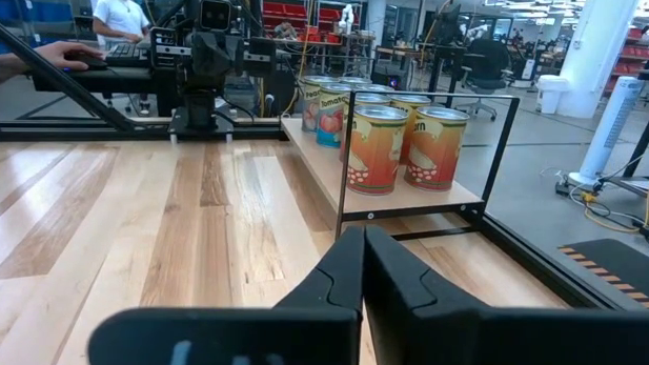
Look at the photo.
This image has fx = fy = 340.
Q: The surface at (73, 85) nearer to the lens than the surface at (429, 108)?
[A] Yes
[B] No
A: B
Q: The surface at (595, 21) nearer to the lens than the surface at (629, 228)?
[A] No
[B] Yes
A: A
Q: The surface at (583, 204) nearer to the lens than the surface at (602, 300)?
[A] Yes
[B] No
A: B
Q: How distant is the surface at (629, 228) from the surface at (247, 209)?
[A] 5.888 m
[B] 2.811 m
[C] 1.342 m
A: B
